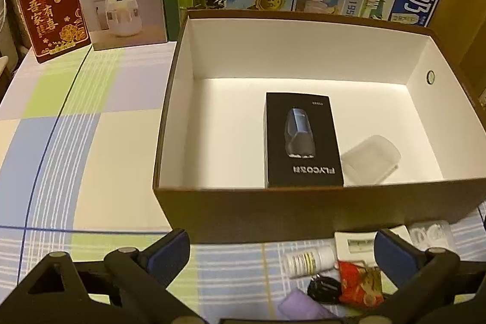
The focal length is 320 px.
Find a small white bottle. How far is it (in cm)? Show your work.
Position in the image: (308, 263)
Edge pixels: (282, 267), (337, 257)
Size in pixels = sqrt((337 - 282)^2 + (267 - 257)^2) = 56 px
Physical size: about 5.5 cm
Distance = focal length * physical size / size in pixels = 320 * 5.5 / 56 = 31.4 cm
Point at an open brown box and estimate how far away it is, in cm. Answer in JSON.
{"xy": [248, 213], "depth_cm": 25.9}
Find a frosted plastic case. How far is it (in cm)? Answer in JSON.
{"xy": [370, 158], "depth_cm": 38.4}
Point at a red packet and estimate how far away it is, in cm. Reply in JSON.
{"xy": [359, 282], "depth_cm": 26.3}
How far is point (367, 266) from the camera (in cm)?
30.0
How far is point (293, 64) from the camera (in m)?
0.440
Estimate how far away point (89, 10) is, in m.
0.393
